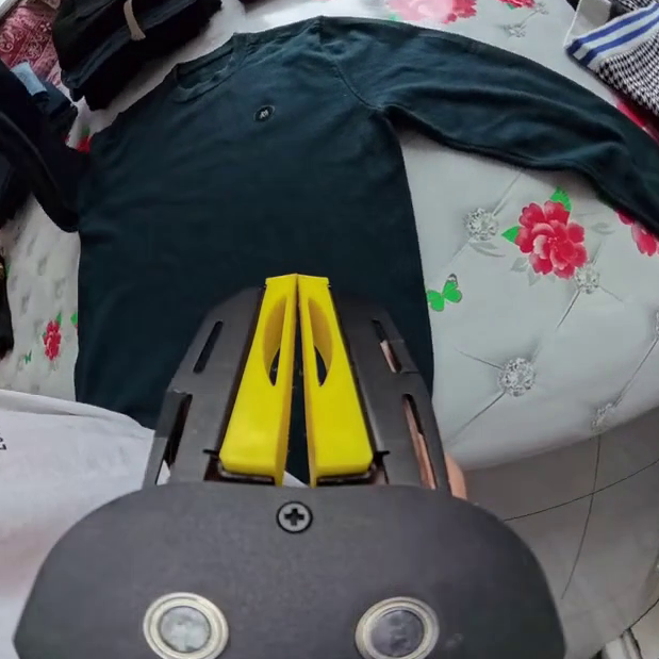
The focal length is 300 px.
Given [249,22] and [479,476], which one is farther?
[249,22]

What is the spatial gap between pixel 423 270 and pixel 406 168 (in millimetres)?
108

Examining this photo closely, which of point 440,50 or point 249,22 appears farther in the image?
point 249,22

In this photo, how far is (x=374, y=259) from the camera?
0.27 meters

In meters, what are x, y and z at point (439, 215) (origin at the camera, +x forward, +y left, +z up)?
(0.267, -0.108, 0.105)

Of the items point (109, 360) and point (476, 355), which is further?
point (109, 360)

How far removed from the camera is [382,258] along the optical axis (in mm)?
269

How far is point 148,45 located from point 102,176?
297mm

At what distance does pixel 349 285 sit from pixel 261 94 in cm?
29.0

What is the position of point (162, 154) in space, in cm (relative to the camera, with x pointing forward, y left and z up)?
(34.5, 24.3, 25.5)

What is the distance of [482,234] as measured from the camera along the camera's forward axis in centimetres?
25.7

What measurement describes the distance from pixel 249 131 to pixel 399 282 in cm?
26.2

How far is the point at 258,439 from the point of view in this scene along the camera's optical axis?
6.6cm

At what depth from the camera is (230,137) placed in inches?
12.47

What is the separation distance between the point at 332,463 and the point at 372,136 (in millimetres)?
312

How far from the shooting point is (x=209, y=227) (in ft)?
1.03

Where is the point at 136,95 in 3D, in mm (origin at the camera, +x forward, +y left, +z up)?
(389, 371, 459)

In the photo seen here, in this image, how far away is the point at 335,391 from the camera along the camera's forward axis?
78 mm

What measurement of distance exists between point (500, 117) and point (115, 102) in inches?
28.15

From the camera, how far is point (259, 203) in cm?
30.0

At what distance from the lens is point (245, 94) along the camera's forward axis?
1.043 feet
